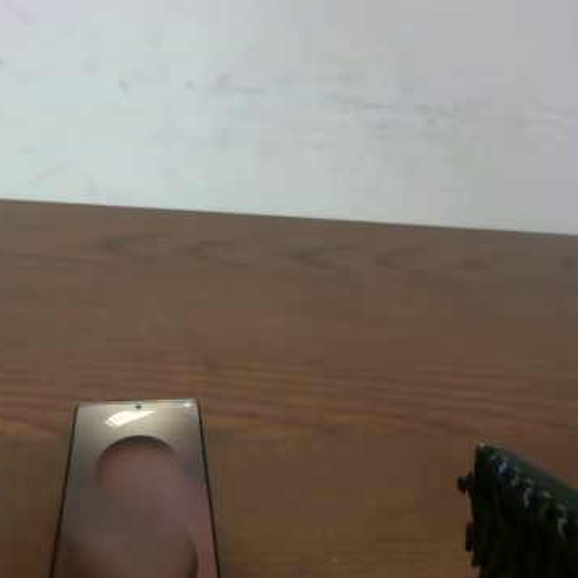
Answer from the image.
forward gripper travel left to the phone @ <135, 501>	12.5 cm
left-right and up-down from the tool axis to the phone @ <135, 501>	left: 5.4 cm, down: 14.8 cm
